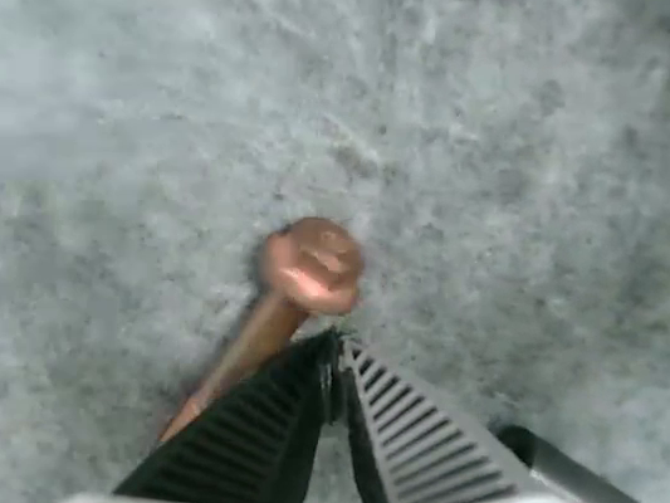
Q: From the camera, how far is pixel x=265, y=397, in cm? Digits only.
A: 9.9
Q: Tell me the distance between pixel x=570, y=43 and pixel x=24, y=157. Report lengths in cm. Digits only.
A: 9.8
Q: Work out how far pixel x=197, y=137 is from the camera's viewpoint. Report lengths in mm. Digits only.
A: 103
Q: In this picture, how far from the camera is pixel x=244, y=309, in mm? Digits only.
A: 117
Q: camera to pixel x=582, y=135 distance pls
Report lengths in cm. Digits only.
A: 9.5
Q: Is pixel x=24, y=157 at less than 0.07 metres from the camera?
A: no
